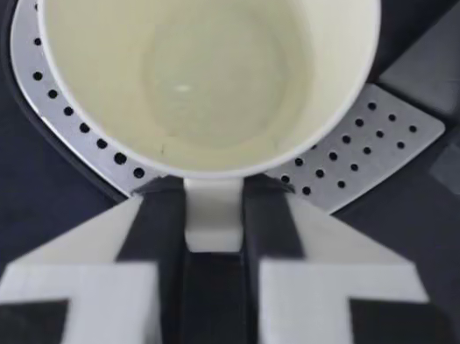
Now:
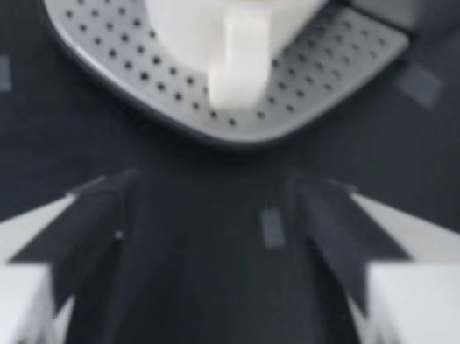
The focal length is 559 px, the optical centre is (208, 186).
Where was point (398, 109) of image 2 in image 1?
[426, 203]
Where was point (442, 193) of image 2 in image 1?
out of view
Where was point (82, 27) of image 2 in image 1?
[51, 94]
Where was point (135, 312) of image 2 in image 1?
out of view
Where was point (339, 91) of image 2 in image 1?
[352, 190]
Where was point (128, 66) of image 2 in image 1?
[101, 142]
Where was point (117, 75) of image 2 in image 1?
[87, 155]
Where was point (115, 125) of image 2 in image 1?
[88, 200]
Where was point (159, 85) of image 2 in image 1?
[136, 168]
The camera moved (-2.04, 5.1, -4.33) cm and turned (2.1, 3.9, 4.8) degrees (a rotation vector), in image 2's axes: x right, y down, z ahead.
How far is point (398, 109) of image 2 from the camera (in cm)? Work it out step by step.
Match in image 1: (426, 203)
Lens distortion: small
Without the rotation = (426, 203) rotated by (-2.1, -3.9, -4.8) degrees = (385, 207)
Disparity in y = 207 - 109 = 98 px
Pixels from centre = 207 - 186 = 21 px
Depth = (focal length * move down - pixels from centre * move ahead) / disparity = (559 * 5.1 - 21 * (-4.33)) / 98 = (2850.9 - (-90.93)) / 98 = 2941.83 / 98 = 30.0 cm
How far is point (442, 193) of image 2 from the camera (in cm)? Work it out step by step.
Match in image 1: out of view, so can't triangulate
Estimated depth ≈ 29.5 cm
